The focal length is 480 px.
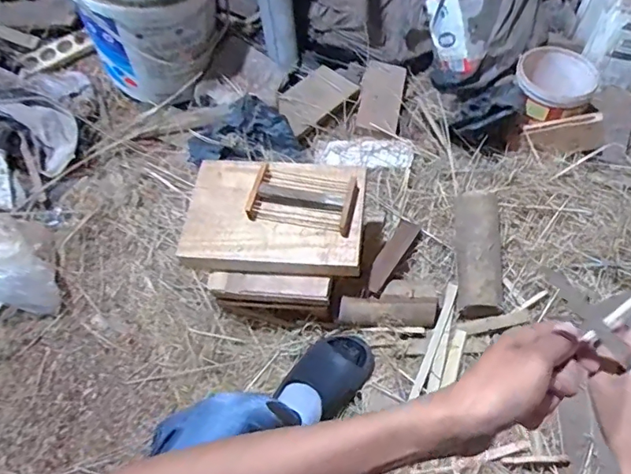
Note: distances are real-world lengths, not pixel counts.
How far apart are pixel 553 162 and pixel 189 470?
3.172 feet

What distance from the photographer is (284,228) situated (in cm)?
79.9

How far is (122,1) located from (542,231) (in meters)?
0.884

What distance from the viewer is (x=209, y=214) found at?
815mm

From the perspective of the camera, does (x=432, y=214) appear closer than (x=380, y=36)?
Yes

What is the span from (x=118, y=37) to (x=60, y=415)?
700 millimetres

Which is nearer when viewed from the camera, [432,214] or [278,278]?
[278,278]

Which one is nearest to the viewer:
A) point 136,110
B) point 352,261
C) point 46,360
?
point 352,261

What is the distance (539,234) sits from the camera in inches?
35.24

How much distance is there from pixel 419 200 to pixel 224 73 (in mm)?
532

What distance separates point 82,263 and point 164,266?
147 mm

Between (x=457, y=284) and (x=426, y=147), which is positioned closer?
(x=457, y=284)

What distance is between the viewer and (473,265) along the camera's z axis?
0.859 meters

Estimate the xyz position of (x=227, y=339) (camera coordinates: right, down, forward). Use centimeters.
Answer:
(-15.1, 18.4, 89.1)

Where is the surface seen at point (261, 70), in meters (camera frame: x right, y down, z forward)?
(-0.116, -0.385, 1.173)

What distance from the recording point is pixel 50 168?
3.443ft

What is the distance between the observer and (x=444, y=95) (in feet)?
3.800

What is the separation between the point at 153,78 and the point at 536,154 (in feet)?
2.772

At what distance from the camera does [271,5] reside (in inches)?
42.98

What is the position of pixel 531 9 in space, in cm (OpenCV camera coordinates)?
(53.8, -56.6, 115.2)

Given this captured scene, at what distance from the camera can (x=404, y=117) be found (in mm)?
1175

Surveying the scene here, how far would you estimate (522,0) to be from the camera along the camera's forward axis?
112.8cm

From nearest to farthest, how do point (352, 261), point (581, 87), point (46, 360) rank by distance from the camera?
point (352, 261), point (46, 360), point (581, 87)
